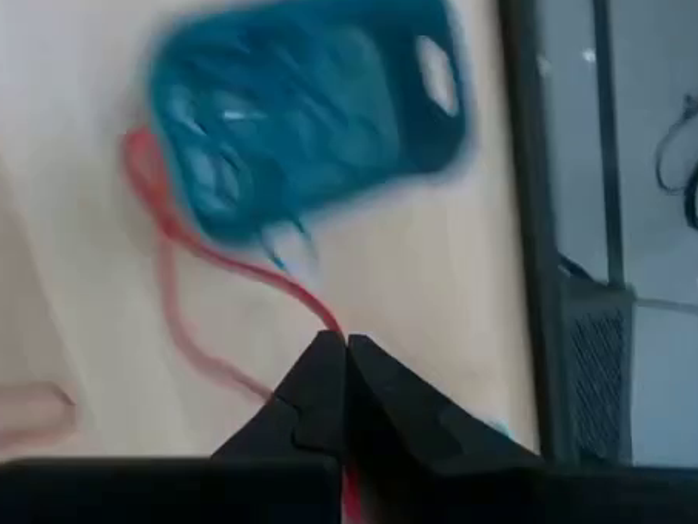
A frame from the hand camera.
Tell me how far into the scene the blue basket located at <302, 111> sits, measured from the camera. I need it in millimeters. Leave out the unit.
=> 275
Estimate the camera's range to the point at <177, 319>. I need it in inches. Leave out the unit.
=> 10.5
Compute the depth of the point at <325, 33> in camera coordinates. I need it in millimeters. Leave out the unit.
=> 260
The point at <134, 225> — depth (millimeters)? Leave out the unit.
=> 250
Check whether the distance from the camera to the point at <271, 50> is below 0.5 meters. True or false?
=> true
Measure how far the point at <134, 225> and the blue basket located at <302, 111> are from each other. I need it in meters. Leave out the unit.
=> 0.109
